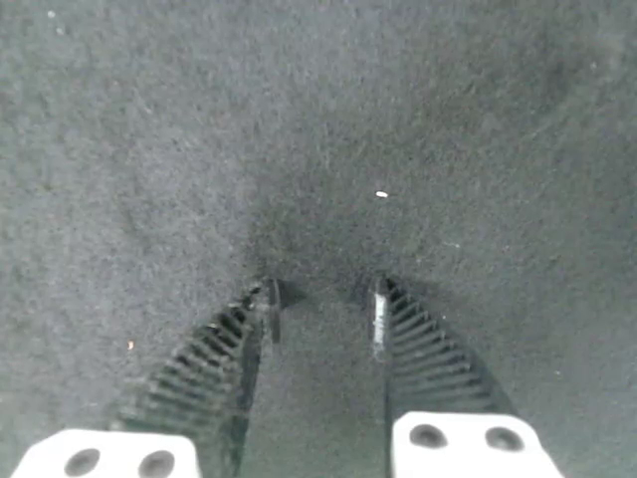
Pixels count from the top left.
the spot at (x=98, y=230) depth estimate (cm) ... 11.0
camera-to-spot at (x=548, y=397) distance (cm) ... 13.9
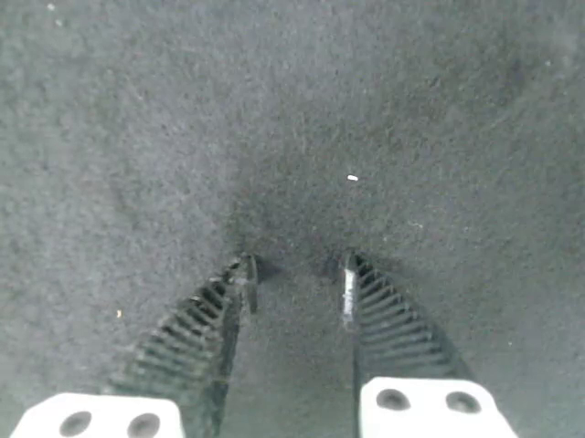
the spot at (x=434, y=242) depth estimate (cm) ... 12.1
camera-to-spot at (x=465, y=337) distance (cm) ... 13.4
